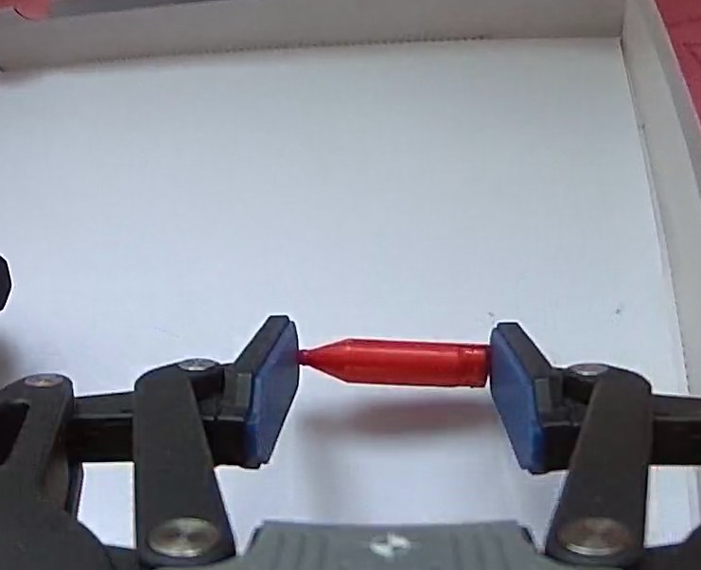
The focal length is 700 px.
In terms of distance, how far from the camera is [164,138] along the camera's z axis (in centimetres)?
26.1

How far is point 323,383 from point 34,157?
163 mm

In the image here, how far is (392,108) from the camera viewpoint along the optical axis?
0.816ft

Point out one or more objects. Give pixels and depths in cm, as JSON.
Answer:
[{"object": "tray", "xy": [686, 150], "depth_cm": 17.7}]

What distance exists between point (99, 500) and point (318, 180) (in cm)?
12.5

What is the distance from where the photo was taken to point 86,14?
0.931ft

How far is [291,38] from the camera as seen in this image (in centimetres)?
27.5

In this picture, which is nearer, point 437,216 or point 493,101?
point 437,216

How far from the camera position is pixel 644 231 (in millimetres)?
200

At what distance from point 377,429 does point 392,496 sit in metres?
0.019

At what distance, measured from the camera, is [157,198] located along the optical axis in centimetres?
24.2

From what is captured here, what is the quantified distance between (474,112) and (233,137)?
3.49 inches

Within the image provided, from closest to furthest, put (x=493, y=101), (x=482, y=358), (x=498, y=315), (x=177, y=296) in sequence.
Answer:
(x=482, y=358)
(x=498, y=315)
(x=177, y=296)
(x=493, y=101)

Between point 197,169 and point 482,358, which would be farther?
point 197,169

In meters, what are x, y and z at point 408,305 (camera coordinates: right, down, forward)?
(0.016, 0.006, 0.201)

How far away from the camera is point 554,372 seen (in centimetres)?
10.9

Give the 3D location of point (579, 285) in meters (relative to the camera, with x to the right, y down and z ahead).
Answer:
(0.065, 0.001, 0.194)

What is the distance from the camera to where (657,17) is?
206mm
